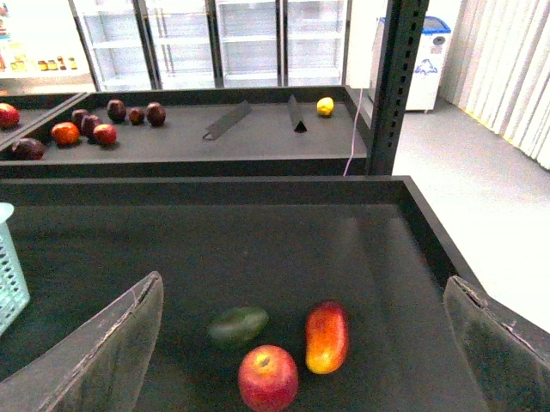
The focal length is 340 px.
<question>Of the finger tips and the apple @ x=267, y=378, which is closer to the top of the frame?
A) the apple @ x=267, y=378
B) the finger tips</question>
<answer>B</answer>
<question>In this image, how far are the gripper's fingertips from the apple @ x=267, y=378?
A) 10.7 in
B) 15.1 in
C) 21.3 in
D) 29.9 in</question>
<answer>B</answer>
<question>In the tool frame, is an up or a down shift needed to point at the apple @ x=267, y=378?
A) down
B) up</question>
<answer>A</answer>
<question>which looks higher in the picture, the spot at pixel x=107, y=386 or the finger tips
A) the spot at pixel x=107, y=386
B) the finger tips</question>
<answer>B</answer>
